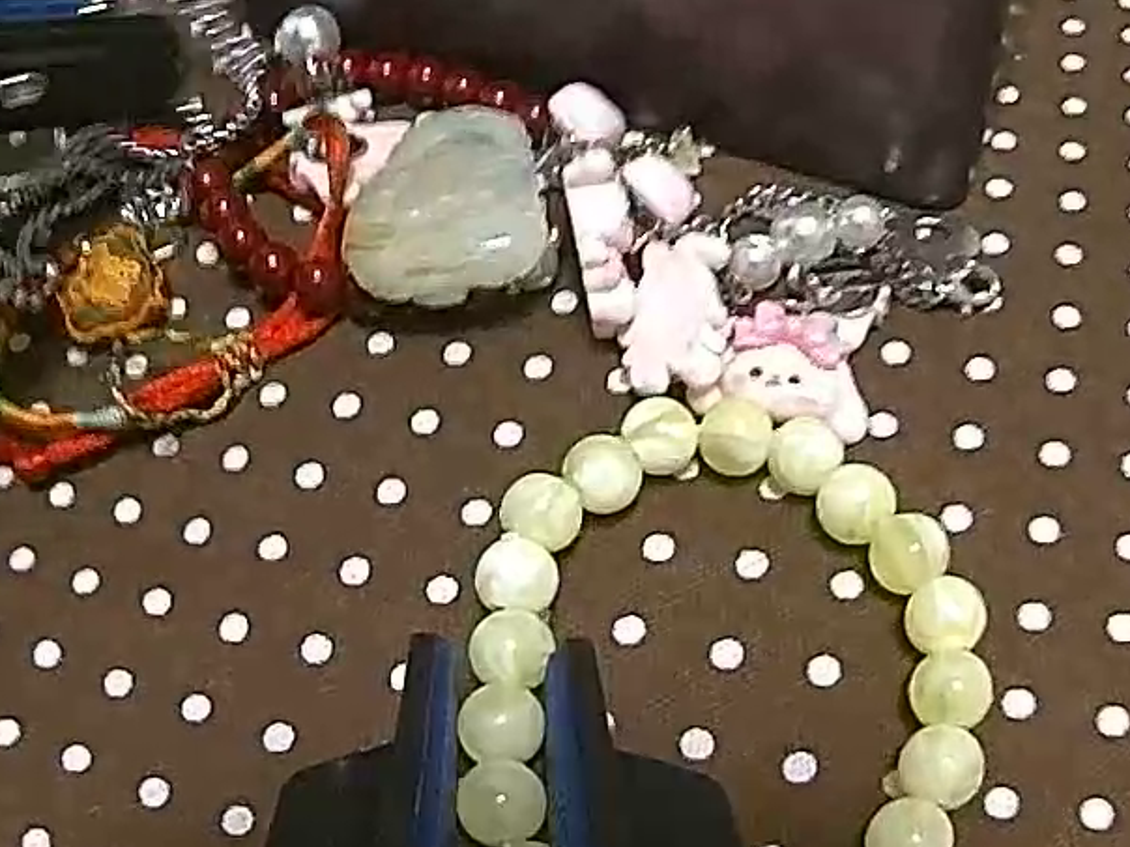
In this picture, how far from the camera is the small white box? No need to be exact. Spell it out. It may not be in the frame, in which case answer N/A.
N/A

